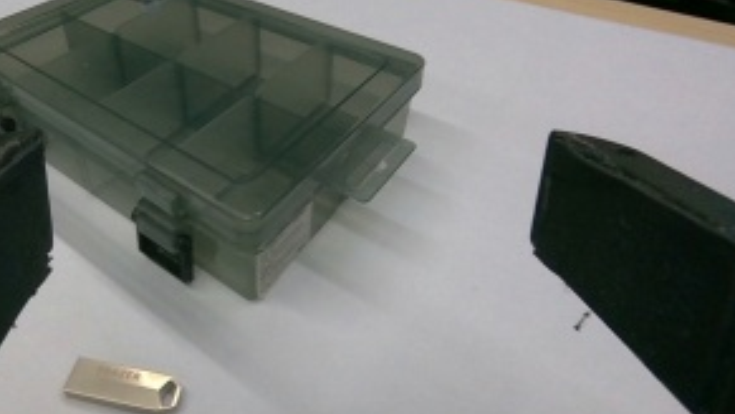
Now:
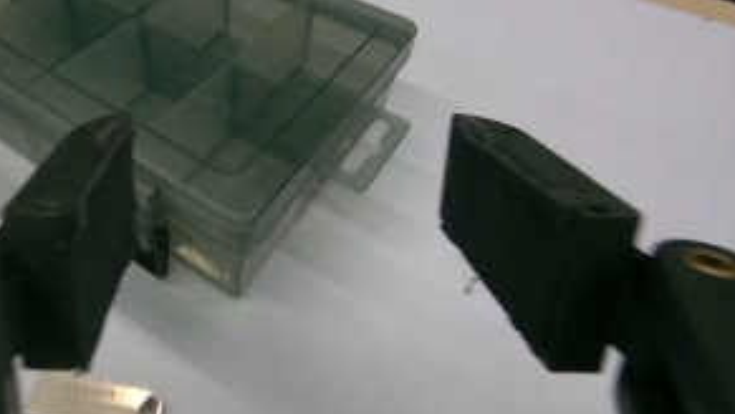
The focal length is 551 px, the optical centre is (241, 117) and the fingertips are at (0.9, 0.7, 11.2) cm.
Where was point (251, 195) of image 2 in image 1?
[258, 199]
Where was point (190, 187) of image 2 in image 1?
[207, 192]
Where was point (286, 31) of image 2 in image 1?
[305, 68]
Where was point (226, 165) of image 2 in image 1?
[238, 175]
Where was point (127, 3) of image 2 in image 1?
[166, 49]
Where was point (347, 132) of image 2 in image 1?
[352, 152]
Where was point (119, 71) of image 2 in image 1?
[159, 104]
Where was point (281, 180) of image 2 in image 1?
[285, 188]
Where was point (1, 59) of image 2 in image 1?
[59, 96]
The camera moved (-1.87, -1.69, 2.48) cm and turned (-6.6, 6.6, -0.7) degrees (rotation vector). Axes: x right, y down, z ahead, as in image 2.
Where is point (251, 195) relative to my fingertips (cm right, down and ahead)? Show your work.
Match in image 1: (258, 199)
Lens distortion: small
Corrected for the turn = (258, 199) rotated by (6.6, -6.6, 0.7) degrees = (194, 135)
Parallax in y = 135 - 195 = -60 px
Pixels from centre = 135 - 117 = 18 px
Depth = (focal length * move down - pixels from centre * move ahead) / parallax = (551 * (-1.69) - 18 * 2.48) / (-60) = (-931.19 - 44.64) / (-60) = -975.83 / (-60) = 16.3 cm
Right of the camera = (x - centre x) * depth / focal length = (251 - 241) * 16.3 / 551 = 0.3 cm
Down from the camera = (y - centre y) * depth / focal length = (195 - 117) * 16.3 / 551 = 2.3 cm
From the fingertips = (right, down, depth) - fingertips = (0.3, 2.3, 16.3) - (0.9, 0.7, 11.2) = (-0.6, 1.6, 5.1) cm
Between the fingers? no
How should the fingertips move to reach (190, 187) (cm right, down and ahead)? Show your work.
Match in image 1: (207, 192)
Lens distortion: small
Corrected for the turn = (207, 192) rotated by (6.6, -6.6, 0.7) degrees = (143, 128)
Parallax in y = 128 - 187 = -59 px
Pixels from centre = 128 - 117 = 11 px
Depth = (focal length * move down - pixels from centre * move ahead) / parallax = (551 * (-1.69) - 11 * 2.48) / (-59) = (-931.19 - 27.28) / (-59) = -958.47 / (-59) = 16.2 cm
Right of the camera = (x - centre x) * depth / focal length = (190 - 241) * 16.2 / 551 = -1.5 cm
Down from the camera = (y - centre y) * depth / focal length = (187 - 117) * 16.2 / 551 = 2.1 cm
From the fingertips = (right, down, depth) - fingertips = (-1.5, 2.1, 16.2) - (0.9, 0.7, 11.2) = (-2.4, 1.4, 5.0) cm
Between the fingers? no
